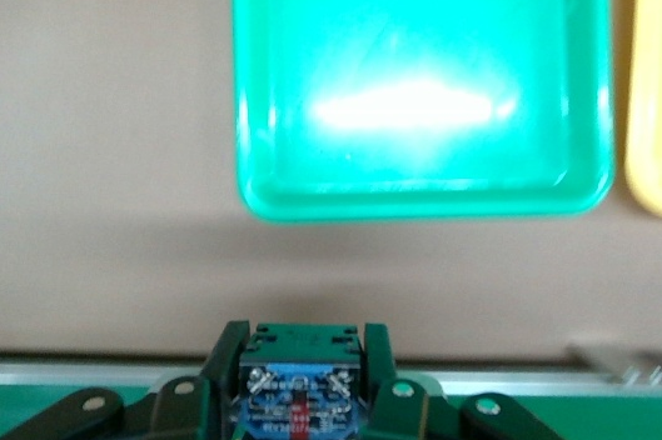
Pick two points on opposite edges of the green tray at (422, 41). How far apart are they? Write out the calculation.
Real size: about 24.8 cm
Opposite edges: (234, 48), (608, 38)
Apparent size = sqrt((608 - 234)^2 + (48 - 38)^2) = 374 px
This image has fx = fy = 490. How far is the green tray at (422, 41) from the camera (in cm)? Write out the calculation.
Depth = focal length * real size / apparent size = 490 * 24.8 / 374 = 32.5 cm
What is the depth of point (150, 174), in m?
0.357
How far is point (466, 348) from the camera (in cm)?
34.9
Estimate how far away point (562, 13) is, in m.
0.339
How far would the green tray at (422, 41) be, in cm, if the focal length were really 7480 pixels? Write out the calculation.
Depth = focal length * real size / apparent size = 7480 * 24.8 / 374 = 496.0 cm
